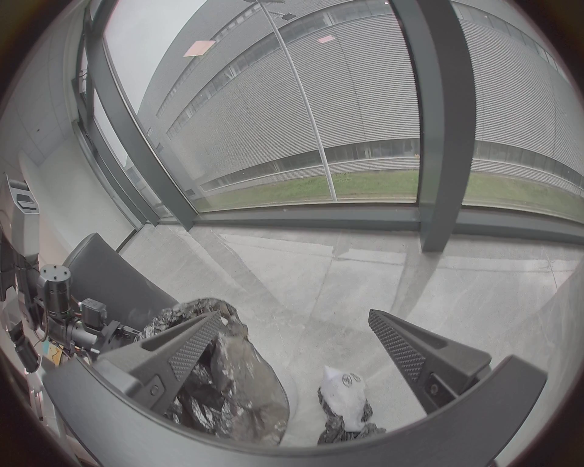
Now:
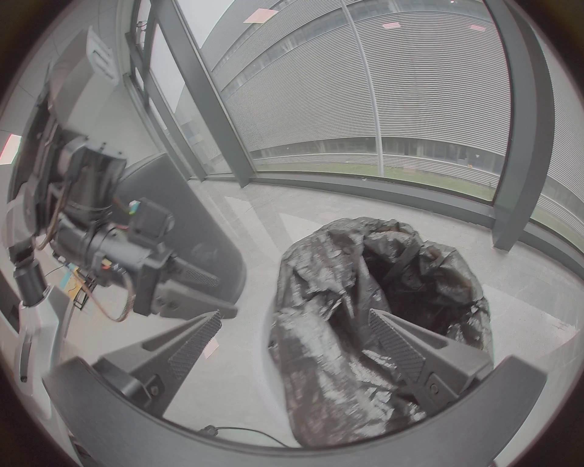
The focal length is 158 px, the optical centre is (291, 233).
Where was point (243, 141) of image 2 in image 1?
[180, 186]
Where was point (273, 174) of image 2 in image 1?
[212, 215]
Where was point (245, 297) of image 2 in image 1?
hidden
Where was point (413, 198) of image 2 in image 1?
[330, 220]
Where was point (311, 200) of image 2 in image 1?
[242, 238]
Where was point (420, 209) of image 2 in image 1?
[341, 229]
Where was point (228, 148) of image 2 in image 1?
[167, 195]
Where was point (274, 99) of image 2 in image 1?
[194, 146]
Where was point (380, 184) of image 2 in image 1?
[300, 212]
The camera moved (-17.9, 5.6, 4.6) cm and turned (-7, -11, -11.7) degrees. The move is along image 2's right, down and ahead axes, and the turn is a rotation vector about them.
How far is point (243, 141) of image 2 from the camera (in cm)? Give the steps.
In image 1: (180, 186)
Lens distortion: too large to triangulate
Estimated depth ≈ 104.9 cm
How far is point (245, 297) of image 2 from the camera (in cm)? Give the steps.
In image 1: hidden, so can't triangulate
Estimated depth ≈ 46.5 cm
